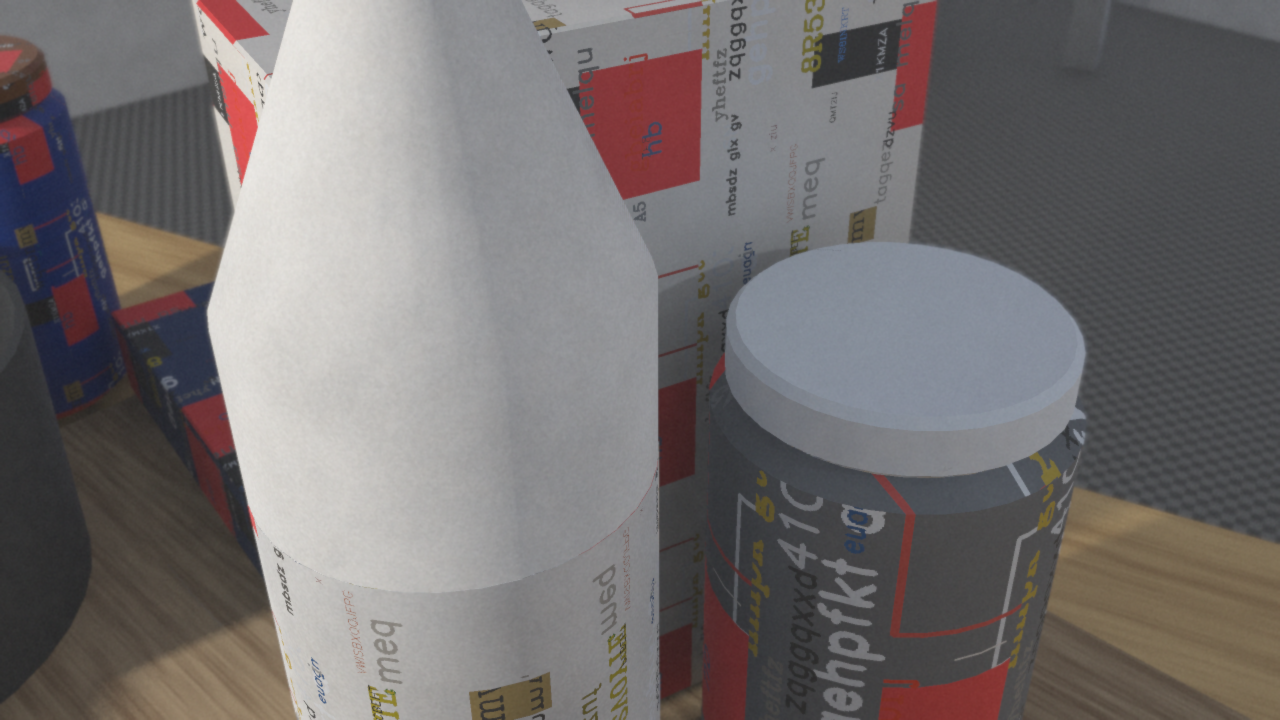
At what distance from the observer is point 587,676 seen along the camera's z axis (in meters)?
0.23

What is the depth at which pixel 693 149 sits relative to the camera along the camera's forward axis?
11.39 inches

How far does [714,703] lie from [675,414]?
0.07 metres

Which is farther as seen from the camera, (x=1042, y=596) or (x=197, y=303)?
(x=197, y=303)

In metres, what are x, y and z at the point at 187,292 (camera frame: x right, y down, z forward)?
(-0.184, -0.027, 0.517)

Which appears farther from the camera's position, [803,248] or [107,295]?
[107,295]

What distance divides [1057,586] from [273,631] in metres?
0.26

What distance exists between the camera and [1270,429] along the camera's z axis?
1698 mm

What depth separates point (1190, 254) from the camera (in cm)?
211.2

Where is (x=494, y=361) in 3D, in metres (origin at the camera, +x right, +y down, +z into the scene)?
(-0.021, 0.000, 0.187)

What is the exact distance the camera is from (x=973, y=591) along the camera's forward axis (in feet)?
0.87

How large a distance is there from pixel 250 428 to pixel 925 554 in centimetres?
13.5

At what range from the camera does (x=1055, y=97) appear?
2.71 meters

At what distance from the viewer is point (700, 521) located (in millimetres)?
351

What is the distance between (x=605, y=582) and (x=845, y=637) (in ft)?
0.24

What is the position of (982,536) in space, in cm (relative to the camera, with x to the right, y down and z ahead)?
(6.9, 3.6, 25.7)

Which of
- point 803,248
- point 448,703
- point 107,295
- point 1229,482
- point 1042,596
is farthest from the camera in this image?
point 1229,482

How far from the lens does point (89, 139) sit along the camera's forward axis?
256.5 cm

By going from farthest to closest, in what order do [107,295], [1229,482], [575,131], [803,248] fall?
1. [1229,482]
2. [107,295]
3. [803,248]
4. [575,131]

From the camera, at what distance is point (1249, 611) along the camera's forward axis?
1.350 ft

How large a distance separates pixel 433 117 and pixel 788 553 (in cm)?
13.1

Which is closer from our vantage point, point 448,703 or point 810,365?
point 448,703

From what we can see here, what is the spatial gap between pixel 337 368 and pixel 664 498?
16.6cm
